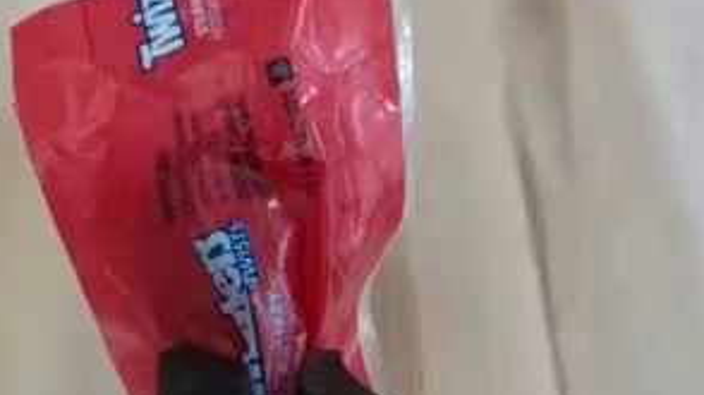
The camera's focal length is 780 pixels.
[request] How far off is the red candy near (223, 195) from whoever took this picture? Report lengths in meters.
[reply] Roughly 0.105 m from the viewpoint.
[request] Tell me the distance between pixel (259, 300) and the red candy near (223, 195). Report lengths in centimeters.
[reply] Roughly 1.5 cm.
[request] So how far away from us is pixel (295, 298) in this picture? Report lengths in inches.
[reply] Roughly 4.1 in.
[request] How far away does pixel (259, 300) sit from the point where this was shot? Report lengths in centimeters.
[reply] It's 10.1 cm away.
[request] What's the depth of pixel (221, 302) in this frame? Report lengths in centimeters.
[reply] It's 10.2 cm away.
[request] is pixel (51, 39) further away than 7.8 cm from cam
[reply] Yes
